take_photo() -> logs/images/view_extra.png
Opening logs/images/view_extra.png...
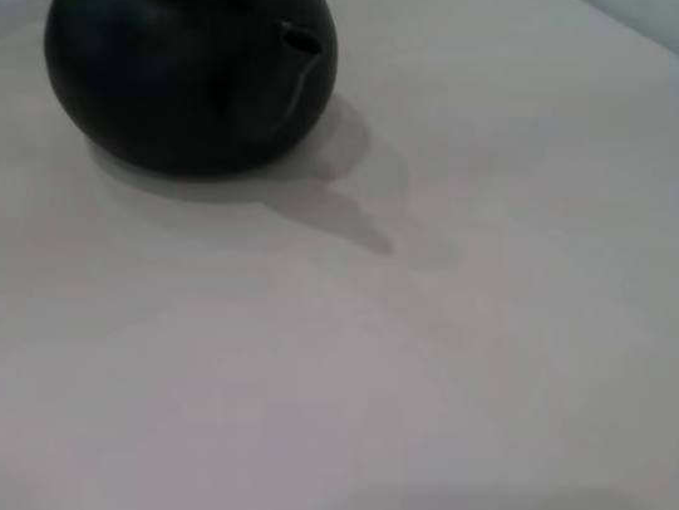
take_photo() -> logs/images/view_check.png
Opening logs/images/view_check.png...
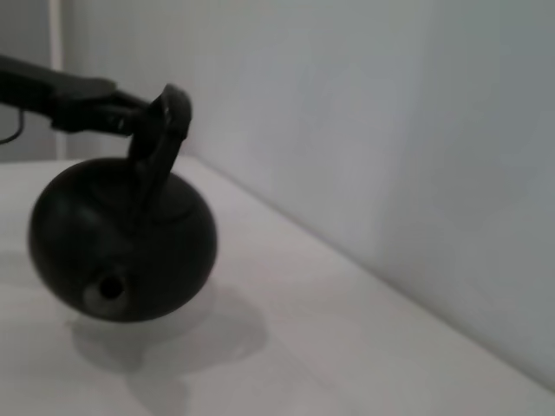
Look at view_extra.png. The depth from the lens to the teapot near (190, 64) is 29.9 centimeters.
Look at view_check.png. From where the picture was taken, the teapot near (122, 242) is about 32.1 centimeters away.
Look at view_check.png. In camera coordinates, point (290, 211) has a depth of 64.8 centimeters.
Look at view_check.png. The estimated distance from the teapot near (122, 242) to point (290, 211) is 34.4 centimeters.
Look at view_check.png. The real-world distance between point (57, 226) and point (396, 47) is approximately 32.0 centimeters.
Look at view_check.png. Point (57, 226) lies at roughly 32.5 centimeters from the camera.
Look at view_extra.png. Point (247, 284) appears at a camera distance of 29.1 centimeters.
